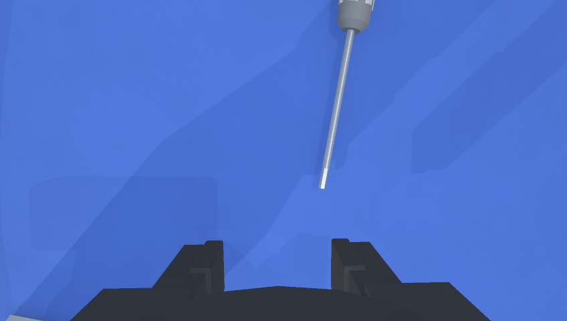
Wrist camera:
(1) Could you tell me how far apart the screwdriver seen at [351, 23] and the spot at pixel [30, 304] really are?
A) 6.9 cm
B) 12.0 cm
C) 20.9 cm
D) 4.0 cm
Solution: C
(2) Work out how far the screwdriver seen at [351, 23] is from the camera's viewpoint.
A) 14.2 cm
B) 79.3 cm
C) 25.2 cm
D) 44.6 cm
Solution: A
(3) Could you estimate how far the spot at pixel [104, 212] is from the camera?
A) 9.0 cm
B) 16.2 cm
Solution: B
